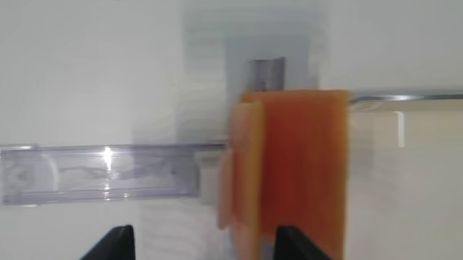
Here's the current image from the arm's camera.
The axial distance from the jaws to the upright cheese near x=300, y=176 is 2.9 in.
The left-right offset of the upright cheese near x=300, y=176 with respect to the end effector is 1.8 in to the right.
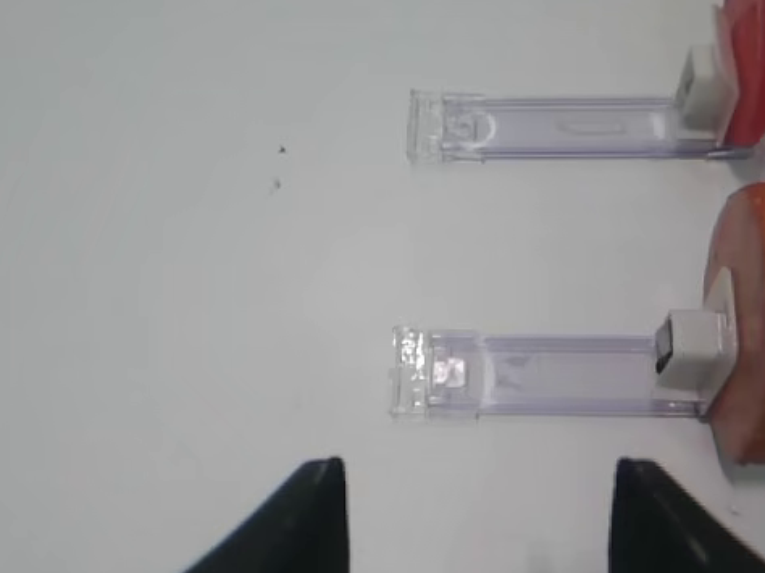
The axial distance from the jaws to the tomato slice near x=756, y=46 is 9.0 in.
The left-right offset of the tomato slice near x=756, y=46 with respect to the end effector is 4.4 in to the right.
